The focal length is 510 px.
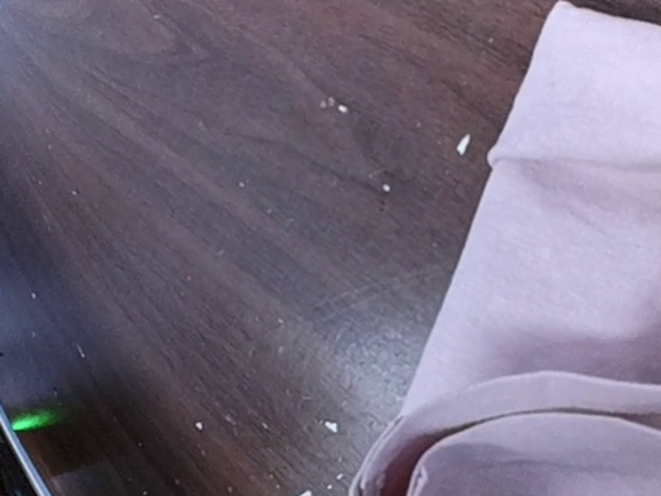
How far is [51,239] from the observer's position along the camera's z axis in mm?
226

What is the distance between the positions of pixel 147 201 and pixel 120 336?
57mm

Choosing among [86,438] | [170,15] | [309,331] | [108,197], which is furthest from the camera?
[86,438]

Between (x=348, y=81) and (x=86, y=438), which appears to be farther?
(x=86, y=438)

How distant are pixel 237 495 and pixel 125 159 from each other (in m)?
0.13

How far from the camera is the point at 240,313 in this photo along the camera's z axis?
0.15 metres

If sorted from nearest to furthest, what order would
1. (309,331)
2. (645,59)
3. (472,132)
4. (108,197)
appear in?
(645,59)
(472,132)
(309,331)
(108,197)

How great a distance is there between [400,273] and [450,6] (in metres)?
0.07

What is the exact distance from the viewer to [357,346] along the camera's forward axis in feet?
0.42

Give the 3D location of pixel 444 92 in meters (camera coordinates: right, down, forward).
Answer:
(0.026, -0.036, 0.112)

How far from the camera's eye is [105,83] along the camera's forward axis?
0.19m

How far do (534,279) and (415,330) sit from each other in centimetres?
3.4

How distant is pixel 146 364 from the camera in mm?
182

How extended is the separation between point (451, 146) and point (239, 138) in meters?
0.07

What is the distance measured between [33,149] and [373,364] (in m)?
0.22

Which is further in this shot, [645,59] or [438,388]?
[438,388]

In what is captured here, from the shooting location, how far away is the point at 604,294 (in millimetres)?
86

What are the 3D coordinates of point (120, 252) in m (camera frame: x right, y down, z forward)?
(-0.082, 0.001, 0.188)

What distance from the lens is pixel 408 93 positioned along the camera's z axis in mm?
117

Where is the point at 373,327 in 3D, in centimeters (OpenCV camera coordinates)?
(1.1, 2.0, 12.5)

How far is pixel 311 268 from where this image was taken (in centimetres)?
13.5

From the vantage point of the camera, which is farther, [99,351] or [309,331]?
[99,351]

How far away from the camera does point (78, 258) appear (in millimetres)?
209
